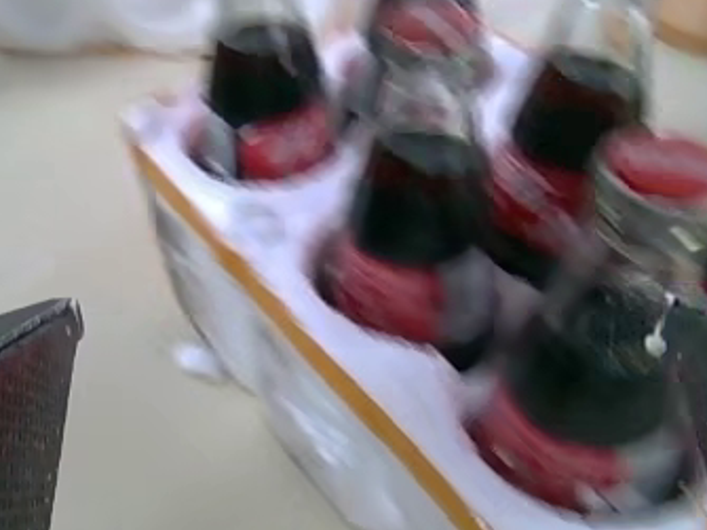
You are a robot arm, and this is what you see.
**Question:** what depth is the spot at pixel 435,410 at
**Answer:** 23.5cm

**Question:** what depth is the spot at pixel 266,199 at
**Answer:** 29.1cm

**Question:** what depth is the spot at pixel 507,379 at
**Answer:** 23.0cm

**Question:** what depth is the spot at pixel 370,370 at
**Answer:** 24.1cm

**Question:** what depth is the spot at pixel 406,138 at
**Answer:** 23.7cm

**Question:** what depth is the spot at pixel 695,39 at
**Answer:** 56.7cm

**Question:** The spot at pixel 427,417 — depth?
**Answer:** 23.2cm

